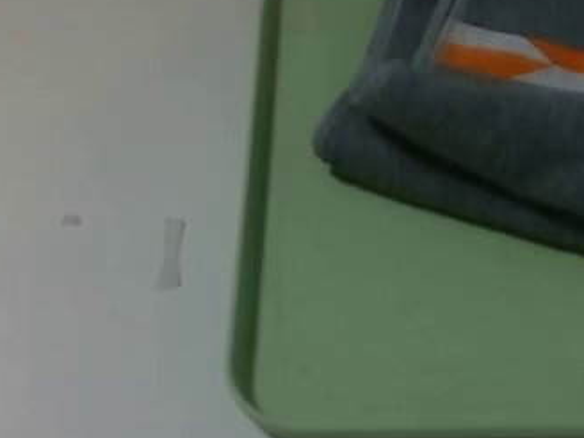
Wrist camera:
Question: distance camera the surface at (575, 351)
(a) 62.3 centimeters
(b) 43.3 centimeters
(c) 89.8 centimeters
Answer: b

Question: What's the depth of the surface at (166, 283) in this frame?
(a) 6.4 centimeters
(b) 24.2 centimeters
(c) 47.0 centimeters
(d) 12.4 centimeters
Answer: c

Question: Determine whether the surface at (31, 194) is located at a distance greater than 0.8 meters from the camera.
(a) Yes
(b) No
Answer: b

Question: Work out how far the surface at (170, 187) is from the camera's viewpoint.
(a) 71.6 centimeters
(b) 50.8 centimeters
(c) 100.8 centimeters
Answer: b

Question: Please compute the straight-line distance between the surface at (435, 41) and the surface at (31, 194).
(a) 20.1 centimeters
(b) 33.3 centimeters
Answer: a

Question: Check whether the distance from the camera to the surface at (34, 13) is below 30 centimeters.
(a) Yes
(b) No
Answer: b

